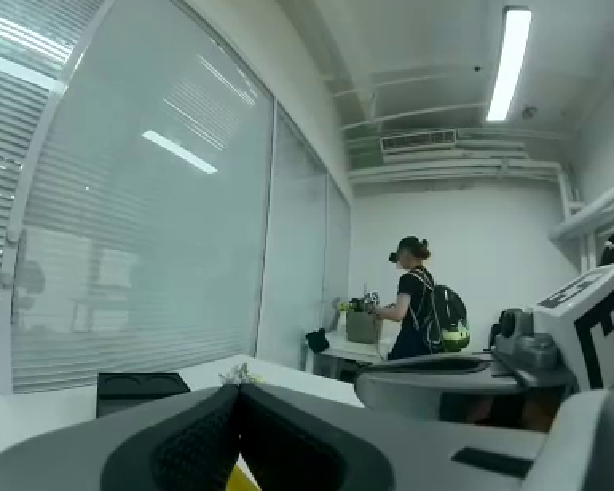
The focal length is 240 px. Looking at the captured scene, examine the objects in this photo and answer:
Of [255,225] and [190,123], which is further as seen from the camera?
[255,225]

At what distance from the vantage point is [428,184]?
3.290 m

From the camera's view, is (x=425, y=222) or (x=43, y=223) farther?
(x=425, y=222)

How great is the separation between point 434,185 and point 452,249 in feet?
2.855

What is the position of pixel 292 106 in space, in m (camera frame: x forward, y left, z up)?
(1.664, 0.059, 1.009)

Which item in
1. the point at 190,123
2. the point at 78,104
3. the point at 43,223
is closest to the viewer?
the point at 43,223

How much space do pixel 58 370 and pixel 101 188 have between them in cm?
49.8

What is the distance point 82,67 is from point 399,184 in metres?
3.536

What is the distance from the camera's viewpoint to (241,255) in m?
1.062

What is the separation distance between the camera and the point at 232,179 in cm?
101.7

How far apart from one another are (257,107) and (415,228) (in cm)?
259.6

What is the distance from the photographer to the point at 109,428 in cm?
4.5

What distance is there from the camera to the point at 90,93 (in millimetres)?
432

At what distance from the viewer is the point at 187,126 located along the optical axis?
2.555ft

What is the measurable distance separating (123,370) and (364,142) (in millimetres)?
3489

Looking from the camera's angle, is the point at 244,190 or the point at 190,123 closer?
the point at 190,123

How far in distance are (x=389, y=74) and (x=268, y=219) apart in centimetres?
225.1

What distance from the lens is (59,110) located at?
358 millimetres

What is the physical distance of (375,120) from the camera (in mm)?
2676

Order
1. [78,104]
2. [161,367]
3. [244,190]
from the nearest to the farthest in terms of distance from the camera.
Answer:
[78,104] < [161,367] < [244,190]

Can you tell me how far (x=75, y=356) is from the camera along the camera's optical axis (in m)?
0.373

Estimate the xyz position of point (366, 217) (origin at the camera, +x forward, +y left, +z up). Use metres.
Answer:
(3.384, -0.802, 0.378)

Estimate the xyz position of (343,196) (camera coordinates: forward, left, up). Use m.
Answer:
(2.947, -0.442, 0.574)
